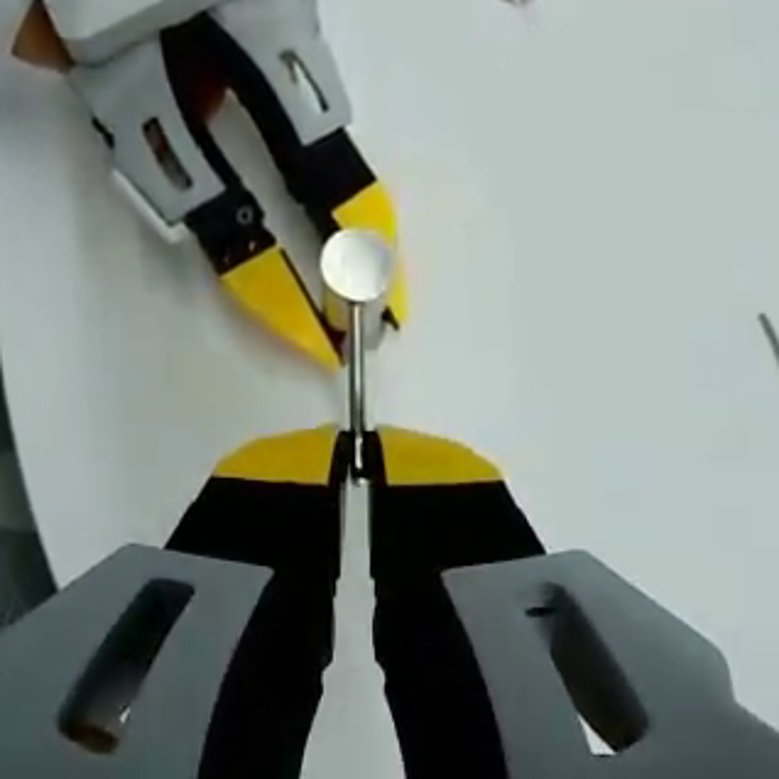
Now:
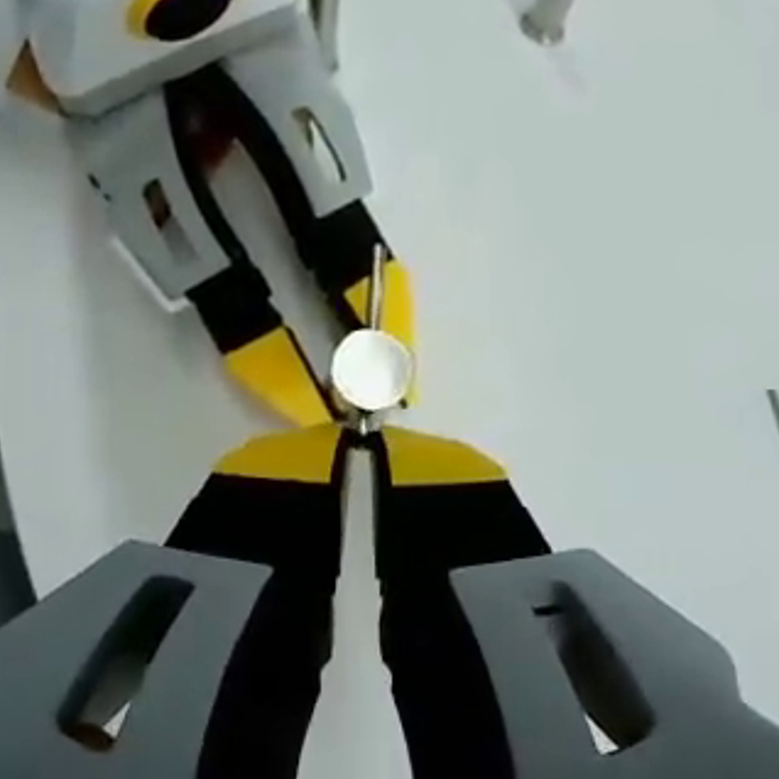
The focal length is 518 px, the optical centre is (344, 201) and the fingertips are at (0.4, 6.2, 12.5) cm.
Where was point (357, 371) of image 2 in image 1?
[344, 263]
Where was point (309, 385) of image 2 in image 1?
[304, 304]
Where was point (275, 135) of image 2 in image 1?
[263, 75]
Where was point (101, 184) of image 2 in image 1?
[105, 126]
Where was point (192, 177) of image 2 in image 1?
[188, 115]
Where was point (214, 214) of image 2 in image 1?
[209, 146]
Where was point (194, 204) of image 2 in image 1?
[190, 138]
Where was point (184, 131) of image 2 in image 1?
[180, 79]
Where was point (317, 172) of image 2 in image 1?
[301, 106]
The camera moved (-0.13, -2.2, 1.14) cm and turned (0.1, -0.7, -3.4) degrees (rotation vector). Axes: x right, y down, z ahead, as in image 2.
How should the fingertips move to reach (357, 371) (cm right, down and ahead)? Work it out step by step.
Match in image 1: (344, 263)
Lens distortion: small
Corrected for the turn = (344, 263) rotated by (-0.1, 0.7, 3.4) degrees = (347, 264)
Parallax in y = 264 - 371 = -107 px
Pixels from centre = 264 - 201 = 63 px
Depth = (focal length * move down - pixels from centre * move ahead) / parallax = (518 * (-2.2) - 63 * 1.14) / (-107) = (-1139.6 - 71.82) / (-107) = -1211.42 / (-107) = 11.3 cm
Right of the camera ≈ 0.3 cm
Down from the camera ≈ 3.9 cm
From the fingertips = (right, down, depth) - fingertips = (0.3, 3.9, 11.3) - (0.4, 6.2, 12.5) = (-0.1, -2.3, -1.2) cm
Would the fingertips close on that exact spot? no
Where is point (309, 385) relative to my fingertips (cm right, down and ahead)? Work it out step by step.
Match in image 1: (304, 304)
Lens distortion: too large to triangulate
Estimated depth ≈ 14.6 cm
Right of the camera ≈ -1.0 cm
Down from the camera ≈ 5.4 cm
From the fingertips = (right, down, depth) - fingertips = (-1.0, 5.4, 14.6) - (0.4, 6.2, 12.5) = (-1.4, -0.8, 2.1) cm
Would the fingertips close on that exact spot? no
